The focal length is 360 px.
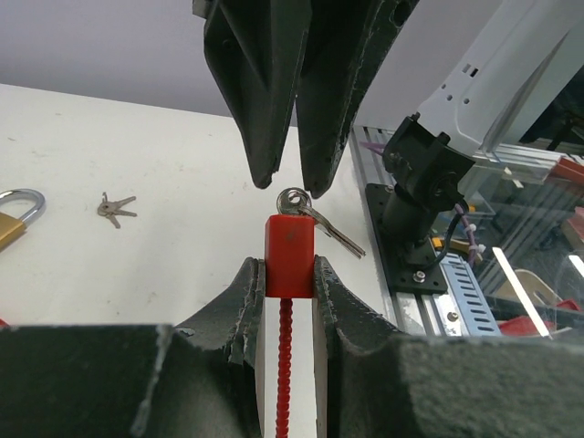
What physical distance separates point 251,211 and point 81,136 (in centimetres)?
29.0

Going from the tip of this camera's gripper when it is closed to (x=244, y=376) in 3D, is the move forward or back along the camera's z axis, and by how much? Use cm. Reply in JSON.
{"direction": "back", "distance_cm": 8.1}

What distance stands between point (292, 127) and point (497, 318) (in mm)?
446

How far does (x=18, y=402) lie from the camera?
0.101 feet

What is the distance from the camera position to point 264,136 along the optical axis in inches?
5.42

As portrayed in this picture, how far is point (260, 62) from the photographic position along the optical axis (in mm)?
142

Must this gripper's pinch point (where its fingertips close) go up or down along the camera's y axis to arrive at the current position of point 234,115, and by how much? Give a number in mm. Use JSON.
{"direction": "up", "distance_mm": 66}

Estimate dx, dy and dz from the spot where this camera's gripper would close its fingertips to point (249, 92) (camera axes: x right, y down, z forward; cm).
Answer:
(-1.8, -7.3, 0.3)

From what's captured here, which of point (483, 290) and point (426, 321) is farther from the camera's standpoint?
point (483, 290)

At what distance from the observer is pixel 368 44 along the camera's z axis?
0.462 feet

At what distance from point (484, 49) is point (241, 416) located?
37.8 cm

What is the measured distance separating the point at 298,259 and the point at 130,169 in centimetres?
42.7

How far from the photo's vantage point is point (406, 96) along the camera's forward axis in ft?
2.209

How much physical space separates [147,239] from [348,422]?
374mm

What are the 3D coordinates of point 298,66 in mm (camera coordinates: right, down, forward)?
(2, -58, 133)

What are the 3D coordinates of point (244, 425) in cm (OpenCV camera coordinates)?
(-1.1, 4.5, 7.9)

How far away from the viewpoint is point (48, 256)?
0.358 metres

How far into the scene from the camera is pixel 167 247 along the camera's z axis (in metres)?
0.393

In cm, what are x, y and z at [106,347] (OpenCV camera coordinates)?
(-1.8, 1.2, 3.4)

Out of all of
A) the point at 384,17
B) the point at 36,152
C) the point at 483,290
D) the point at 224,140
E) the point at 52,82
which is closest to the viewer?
the point at 384,17

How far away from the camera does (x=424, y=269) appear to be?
421 millimetres

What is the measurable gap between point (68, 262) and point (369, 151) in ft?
1.595

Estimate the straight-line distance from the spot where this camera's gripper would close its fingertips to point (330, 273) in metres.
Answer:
0.030

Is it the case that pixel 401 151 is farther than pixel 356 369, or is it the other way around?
pixel 401 151

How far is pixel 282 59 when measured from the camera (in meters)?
0.130

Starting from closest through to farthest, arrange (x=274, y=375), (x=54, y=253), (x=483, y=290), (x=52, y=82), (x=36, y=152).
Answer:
(x=274, y=375) < (x=54, y=253) < (x=483, y=290) < (x=36, y=152) < (x=52, y=82)

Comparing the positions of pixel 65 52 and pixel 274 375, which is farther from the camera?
pixel 65 52
